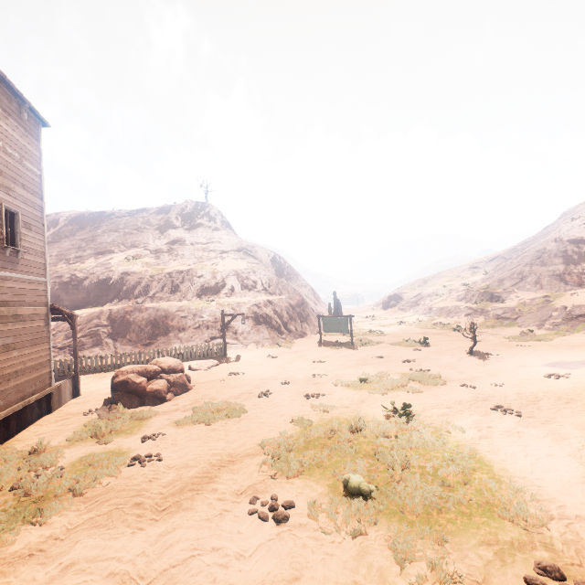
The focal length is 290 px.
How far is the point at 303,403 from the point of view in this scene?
1019cm

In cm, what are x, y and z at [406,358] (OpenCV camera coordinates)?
(615, 358, 1580)

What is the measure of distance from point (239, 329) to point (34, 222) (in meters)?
13.8

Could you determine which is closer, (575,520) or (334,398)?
(575,520)

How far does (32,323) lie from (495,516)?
13.5 meters

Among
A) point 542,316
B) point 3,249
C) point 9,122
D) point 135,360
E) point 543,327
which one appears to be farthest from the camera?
point 542,316

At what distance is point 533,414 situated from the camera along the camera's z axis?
822cm

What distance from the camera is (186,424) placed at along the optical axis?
8945 mm

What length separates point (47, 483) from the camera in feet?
19.8

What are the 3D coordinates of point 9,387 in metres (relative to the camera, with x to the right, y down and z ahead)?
(-8.41, 2.81, 8.70)

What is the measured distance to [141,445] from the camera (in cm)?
779

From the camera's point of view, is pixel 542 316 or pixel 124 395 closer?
pixel 124 395

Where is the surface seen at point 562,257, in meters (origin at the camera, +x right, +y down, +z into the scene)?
(25.93, -3.38, 28.08)

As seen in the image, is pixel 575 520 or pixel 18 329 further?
pixel 18 329

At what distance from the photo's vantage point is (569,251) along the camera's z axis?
2789 cm

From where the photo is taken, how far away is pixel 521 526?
4.50 m

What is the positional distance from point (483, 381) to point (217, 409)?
9.91 m

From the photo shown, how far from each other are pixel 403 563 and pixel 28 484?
733 cm

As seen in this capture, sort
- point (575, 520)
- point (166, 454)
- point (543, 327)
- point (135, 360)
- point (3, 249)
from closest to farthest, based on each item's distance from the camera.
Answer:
1. point (575, 520)
2. point (166, 454)
3. point (3, 249)
4. point (135, 360)
5. point (543, 327)

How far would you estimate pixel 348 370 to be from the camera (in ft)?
46.4

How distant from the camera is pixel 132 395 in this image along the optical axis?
11125 mm

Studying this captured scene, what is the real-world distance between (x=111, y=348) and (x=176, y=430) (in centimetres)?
1408

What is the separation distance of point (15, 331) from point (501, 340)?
24532 mm
